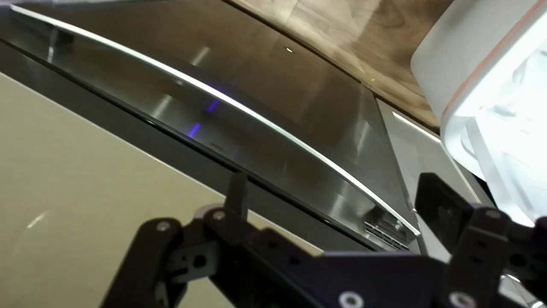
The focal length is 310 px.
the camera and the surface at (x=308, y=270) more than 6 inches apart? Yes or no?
no
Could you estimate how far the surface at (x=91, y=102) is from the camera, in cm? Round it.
32 centimetres
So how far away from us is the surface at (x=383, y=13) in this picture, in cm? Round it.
101 centimetres
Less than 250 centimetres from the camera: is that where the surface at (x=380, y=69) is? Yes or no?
yes
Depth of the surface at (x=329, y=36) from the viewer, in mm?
1065 millimetres
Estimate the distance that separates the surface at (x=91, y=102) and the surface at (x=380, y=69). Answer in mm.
971 millimetres
